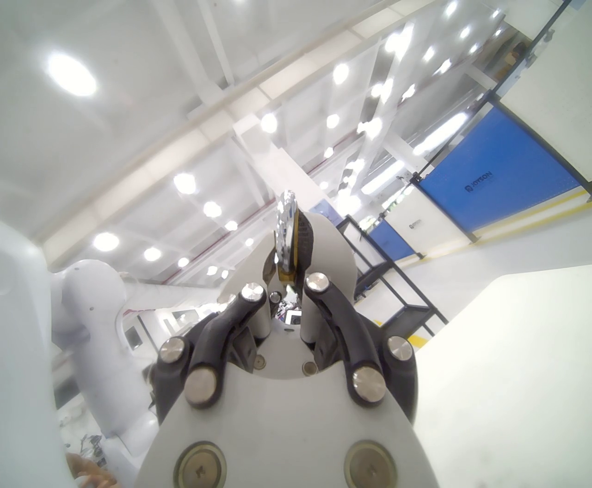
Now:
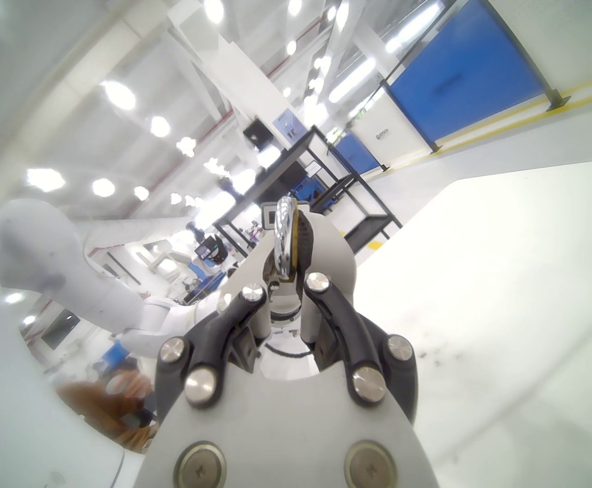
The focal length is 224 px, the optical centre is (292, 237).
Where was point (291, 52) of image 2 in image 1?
[328, 156]
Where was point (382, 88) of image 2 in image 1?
[412, 185]
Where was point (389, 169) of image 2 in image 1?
[426, 258]
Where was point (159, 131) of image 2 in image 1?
[210, 212]
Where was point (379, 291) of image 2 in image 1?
[426, 403]
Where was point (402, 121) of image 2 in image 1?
[435, 213]
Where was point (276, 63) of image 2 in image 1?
[315, 163]
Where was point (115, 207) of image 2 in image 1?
[157, 273]
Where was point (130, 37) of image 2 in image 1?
[202, 140]
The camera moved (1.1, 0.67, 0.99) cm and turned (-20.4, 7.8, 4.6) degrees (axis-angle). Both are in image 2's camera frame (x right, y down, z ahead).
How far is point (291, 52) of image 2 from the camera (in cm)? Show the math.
Same point in image 1: (328, 156)
Lens distortion: too large to triangulate
Depth ≈ 460.5 cm
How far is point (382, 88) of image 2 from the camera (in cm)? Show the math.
Same point in image 1: (412, 185)
Lens distortion: small
Without the rotation = (412, 185) rotated by (20.4, -7.8, -4.6) degrees = (383, 86)
Shift in y = 86 - 88 = -2 px, too small to triangulate
Depth ≈ 296.4 cm
